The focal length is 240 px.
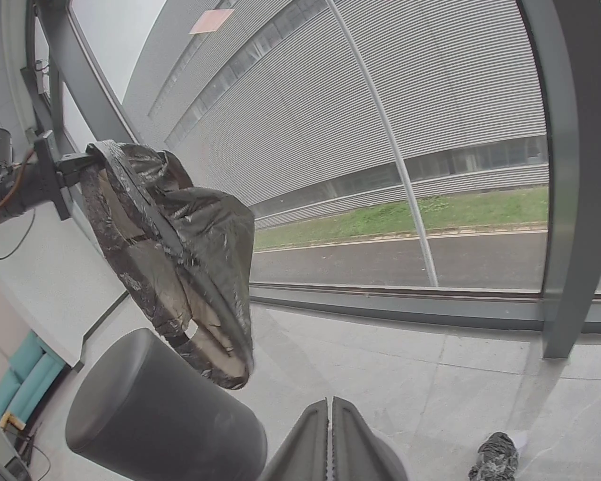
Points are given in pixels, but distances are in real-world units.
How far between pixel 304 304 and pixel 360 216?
492 millimetres

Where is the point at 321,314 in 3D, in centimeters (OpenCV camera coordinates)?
(7.8, 28.6, 91.6)

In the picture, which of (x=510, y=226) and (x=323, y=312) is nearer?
(x=510, y=226)

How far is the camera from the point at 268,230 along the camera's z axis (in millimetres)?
925

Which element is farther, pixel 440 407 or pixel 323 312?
pixel 323 312

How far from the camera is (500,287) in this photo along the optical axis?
1.683 ft

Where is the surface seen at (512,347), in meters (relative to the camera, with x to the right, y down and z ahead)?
(0.519, 0.250, 0.431)

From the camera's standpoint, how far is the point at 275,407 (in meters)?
0.657

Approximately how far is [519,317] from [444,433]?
33.7cm

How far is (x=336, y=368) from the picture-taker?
0.675 meters

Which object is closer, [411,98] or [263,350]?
[411,98]

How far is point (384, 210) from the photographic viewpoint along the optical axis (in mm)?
589

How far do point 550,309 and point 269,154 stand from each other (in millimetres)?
798

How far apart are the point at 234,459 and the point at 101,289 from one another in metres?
3.992

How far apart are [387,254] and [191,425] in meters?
0.644

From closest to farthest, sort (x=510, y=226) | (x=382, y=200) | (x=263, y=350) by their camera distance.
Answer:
1. (x=510, y=226)
2. (x=382, y=200)
3. (x=263, y=350)

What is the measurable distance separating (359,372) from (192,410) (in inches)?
17.76

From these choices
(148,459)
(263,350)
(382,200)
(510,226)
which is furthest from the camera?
(263,350)

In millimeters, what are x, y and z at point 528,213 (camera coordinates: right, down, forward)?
(461, -70, 378)

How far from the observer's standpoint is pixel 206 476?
37.4cm

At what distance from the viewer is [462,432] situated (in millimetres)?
351

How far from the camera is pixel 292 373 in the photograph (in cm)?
73.9

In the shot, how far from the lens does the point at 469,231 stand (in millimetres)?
487
